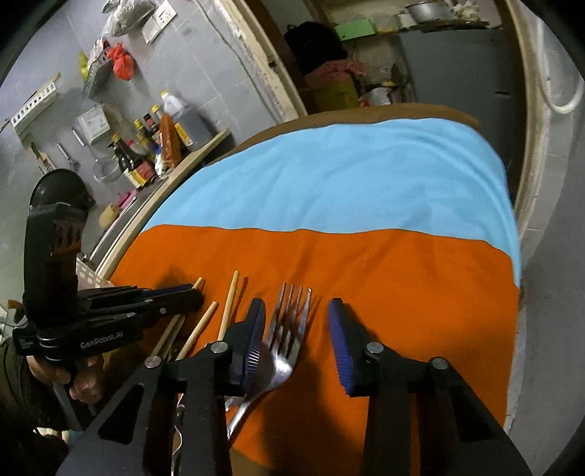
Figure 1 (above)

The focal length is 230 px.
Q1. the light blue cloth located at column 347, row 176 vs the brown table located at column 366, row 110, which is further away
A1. brown table

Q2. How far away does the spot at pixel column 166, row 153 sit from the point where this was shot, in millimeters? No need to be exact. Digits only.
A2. 632

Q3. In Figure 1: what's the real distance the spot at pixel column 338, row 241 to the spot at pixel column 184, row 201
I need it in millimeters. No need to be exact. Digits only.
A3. 258

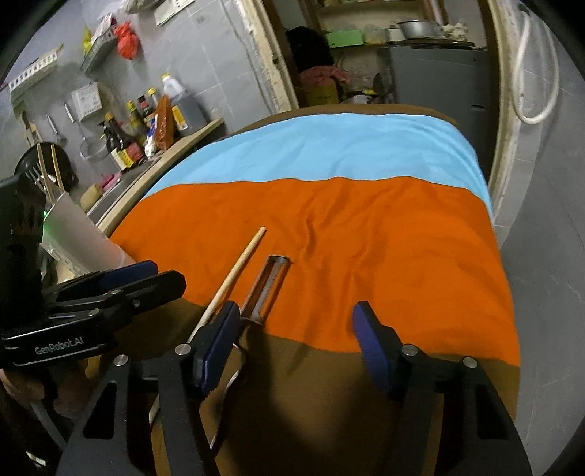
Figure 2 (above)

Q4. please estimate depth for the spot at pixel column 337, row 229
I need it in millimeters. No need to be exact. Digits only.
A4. 170

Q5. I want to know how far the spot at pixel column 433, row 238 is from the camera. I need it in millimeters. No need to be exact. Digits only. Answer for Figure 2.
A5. 140

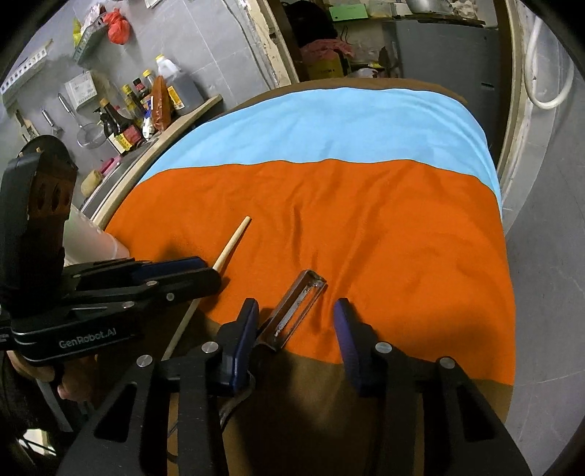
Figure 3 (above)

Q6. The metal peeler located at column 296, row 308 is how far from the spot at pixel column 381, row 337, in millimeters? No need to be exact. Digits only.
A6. 50

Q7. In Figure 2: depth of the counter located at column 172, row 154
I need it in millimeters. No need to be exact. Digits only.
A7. 536

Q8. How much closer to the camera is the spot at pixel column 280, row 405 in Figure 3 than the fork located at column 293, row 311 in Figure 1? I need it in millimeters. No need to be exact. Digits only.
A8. 40

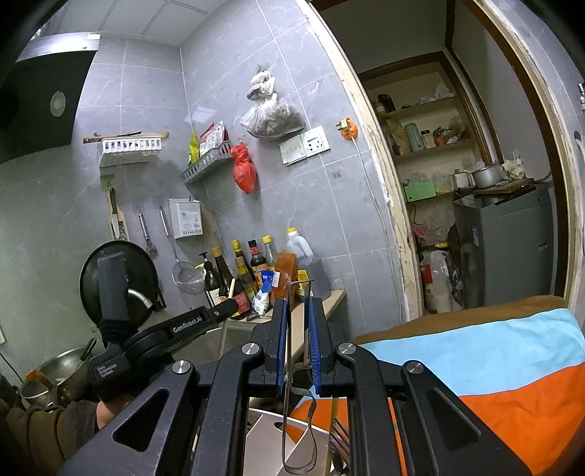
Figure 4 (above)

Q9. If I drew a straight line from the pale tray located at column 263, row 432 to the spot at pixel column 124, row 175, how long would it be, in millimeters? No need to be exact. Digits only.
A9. 919

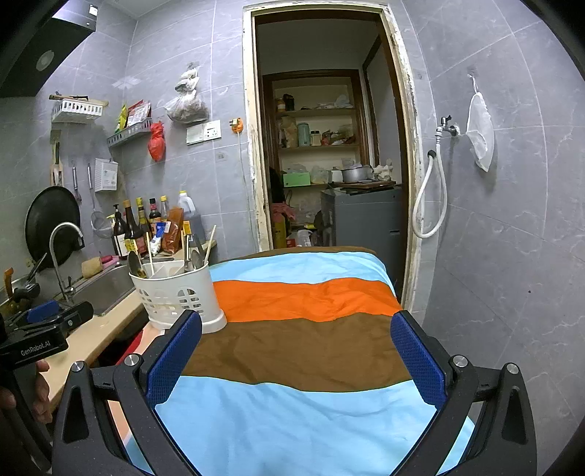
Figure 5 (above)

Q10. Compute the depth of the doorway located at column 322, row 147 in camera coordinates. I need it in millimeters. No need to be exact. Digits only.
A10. 2036

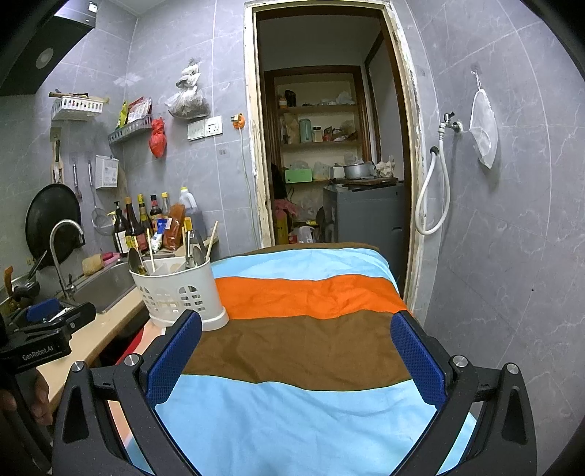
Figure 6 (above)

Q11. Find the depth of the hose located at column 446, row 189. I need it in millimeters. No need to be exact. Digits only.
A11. 743

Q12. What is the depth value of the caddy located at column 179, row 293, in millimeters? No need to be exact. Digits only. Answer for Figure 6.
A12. 350

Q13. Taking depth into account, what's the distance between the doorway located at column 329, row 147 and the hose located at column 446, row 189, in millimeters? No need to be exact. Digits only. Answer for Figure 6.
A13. 1596

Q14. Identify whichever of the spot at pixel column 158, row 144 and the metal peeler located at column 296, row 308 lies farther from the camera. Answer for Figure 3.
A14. spot at pixel column 158, row 144

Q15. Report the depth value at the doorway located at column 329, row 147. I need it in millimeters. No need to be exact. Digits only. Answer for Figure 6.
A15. 2111

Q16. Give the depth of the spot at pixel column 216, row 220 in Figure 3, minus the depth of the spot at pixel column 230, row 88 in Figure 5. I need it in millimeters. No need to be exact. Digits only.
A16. -605

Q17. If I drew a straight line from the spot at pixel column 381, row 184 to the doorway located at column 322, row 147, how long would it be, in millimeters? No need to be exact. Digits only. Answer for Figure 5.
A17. 952

